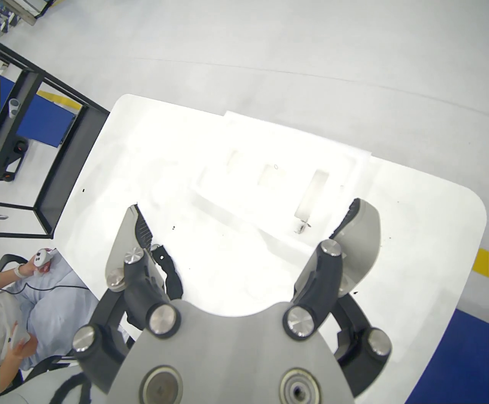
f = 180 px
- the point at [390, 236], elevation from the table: 0 mm
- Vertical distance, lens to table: 376 mm
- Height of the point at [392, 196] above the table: 0 mm
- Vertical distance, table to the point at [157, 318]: 325 mm
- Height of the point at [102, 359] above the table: 328 mm
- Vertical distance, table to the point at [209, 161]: 29 mm
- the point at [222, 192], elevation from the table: 34 mm
